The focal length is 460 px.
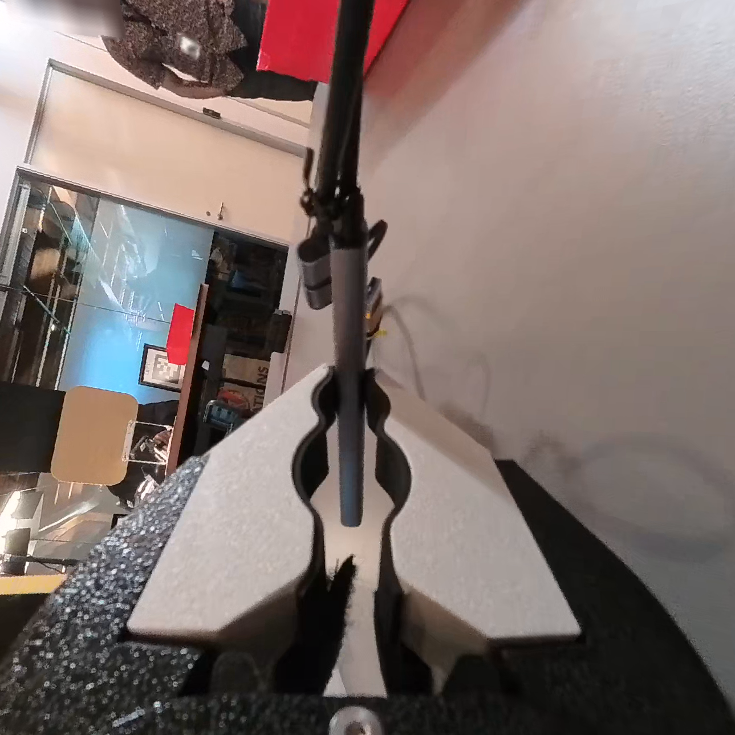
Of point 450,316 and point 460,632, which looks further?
point 450,316

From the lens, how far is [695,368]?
4.16 inches

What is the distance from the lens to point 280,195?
450.1cm

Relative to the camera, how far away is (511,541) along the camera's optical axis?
75mm

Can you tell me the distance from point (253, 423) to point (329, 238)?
0.047m

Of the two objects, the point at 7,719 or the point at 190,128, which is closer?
the point at 7,719

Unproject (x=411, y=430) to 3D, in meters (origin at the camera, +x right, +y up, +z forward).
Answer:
(0.010, -0.015, 0.103)

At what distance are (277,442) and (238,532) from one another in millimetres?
26

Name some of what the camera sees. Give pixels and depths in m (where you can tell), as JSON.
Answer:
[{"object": "hub", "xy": [350, 391], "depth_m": 0.133}, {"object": "faint cable ring", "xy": [657, 498]}, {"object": "thick black cord", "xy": [346, 41]}, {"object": "small grey plug", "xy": [314, 273], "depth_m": 0.128}]

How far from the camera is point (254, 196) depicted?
4406 millimetres

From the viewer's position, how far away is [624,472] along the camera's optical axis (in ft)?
0.377

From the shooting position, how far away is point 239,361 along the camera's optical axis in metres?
4.221

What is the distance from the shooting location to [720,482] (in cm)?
9.5

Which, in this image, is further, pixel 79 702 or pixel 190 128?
pixel 190 128

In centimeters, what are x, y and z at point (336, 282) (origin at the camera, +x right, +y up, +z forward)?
(-0.8, 2.0, 11.6)

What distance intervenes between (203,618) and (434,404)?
16.4 cm

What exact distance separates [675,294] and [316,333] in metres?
0.384

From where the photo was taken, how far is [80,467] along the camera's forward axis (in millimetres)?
1556
